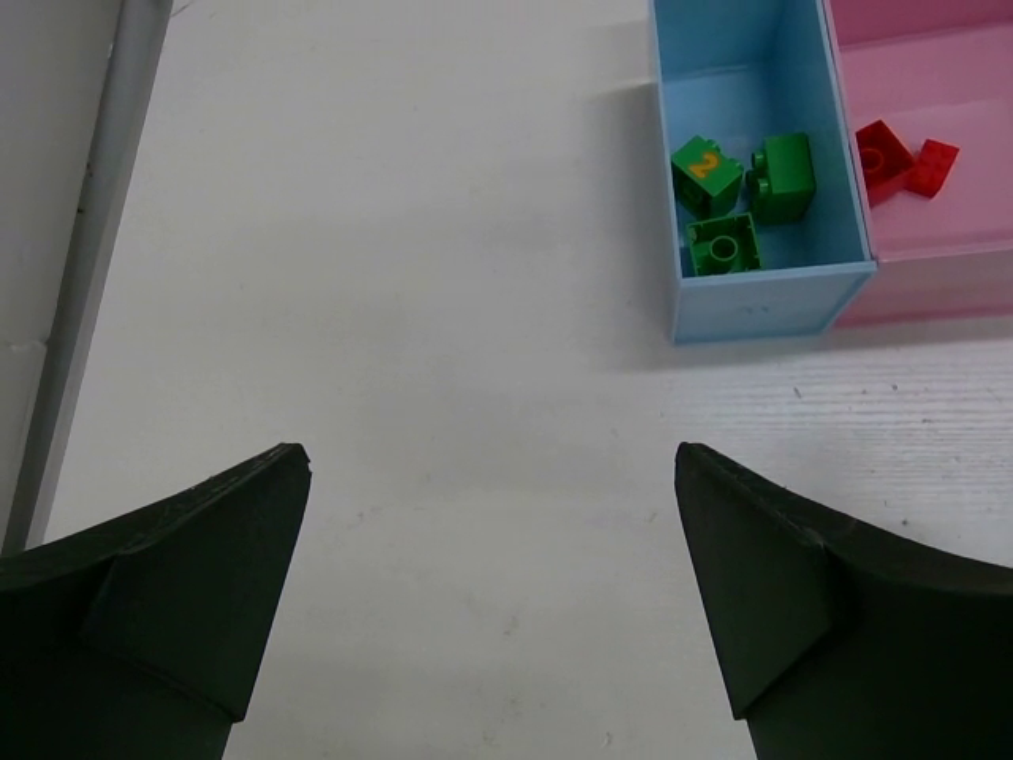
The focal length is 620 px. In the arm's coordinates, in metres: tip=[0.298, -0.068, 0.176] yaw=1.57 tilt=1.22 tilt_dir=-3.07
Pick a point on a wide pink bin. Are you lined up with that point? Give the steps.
Wide pink bin: pixel (926, 64)
Going straight down, the gripper lands at: (566, 528)
Offset right in the image: about 0.203 m
Offset up in the image: about 0.235 m
Image right, in the arm's axes = (cos(yaw), sin(yaw)) = (cos(1.57), sin(1.57)) = (0.001, 1.000)
Image up, in the arm's axes = (-sin(yaw), cos(yaw)) = (-1.000, 0.001)
Move = offset right * image right + offset up * image up = 0.203 * (0.001, 1.000) + 0.235 * (-1.000, 0.001) = (-0.235, 0.203) m
Target = tip + move = (0.298, -0.068) + (-0.235, 0.203) = (0.063, 0.135) m
Distance to move = sqrt((-0.235)^2 + 0.203^2) = 0.311 m
Lined up (within 0.02 m)? 0.311 >= 0.02, so no
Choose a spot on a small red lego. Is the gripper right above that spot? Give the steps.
Small red lego: pixel (937, 157)
Going straight down, the gripper lands at: (566, 528)
Offset right in the image: about 0.193 m
Offset up in the image: about 0.171 m
Image right, in the arm's axes = (cos(yaw), sin(yaw)) = (cos(1.57), sin(1.57)) = (0.001, 1.000)
Image up, in the arm's axes = (-sin(yaw), cos(yaw)) = (-1.000, 0.001)
Move = offset right * image right + offset up * image up = 0.193 * (0.001, 1.000) + 0.171 * (-1.000, 0.001) = (-0.171, 0.193) m
Target = tip + move = (0.298, -0.068) + (-0.171, 0.193) = (0.127, 0.125) m
Distance to move = sqrt((-0.171)^2 + 0.193^2) = 0.258 m
Lined up (within 0.02 m)? 0.258 >= 0.02, so no
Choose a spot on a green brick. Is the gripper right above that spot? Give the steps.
Green brick: pixel (708, 178)
Going straight down, the gripper lands at: (566, 528)
Offset right in the image: about 0.080 m
Offset up in the image: about 0.160 m
Image right, in the arm's axes = (cos(yaw), sin(yaw)) = (cos(1.57), sin(1.57)) = (0.001, 1.000)
Image up, in the arm's axes = (-sin(yaw), cos(yaw)) = (-1.000, 0.001)
Move = offset right * image right + offset up * image up = 0.080 * (0.001, 1.000) + 0.160 * (-1.000, 0.001) = (-0.160, 0.080) m
Target = tip + move = (0.298, -0.068) + (-0.160, 0.080) = (0.138, 0.012) m
Distance to move = sqrt((-0.160)^2 + 0.080^2) = 0.179 m
Lined up (within 0.02 m)? 0.179 >= 0.02, so no
